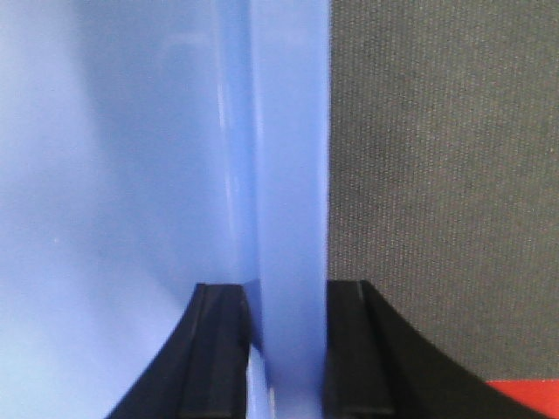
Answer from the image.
Question: How much depth separates the surface at (282, 81) from the surface at (222, 118) (millimeters)?
Answer: 37

Question: So how far away from us is the surface at (437, 252) in this picture (millimeters)?
Answer: 218

Question: distance camera the surface at (175, 285)
Measure in millimeters.
Answer: 142

Question: Need depth of the surface at (92, 139) from the camera. Measure in millimeters.
Answer: 118

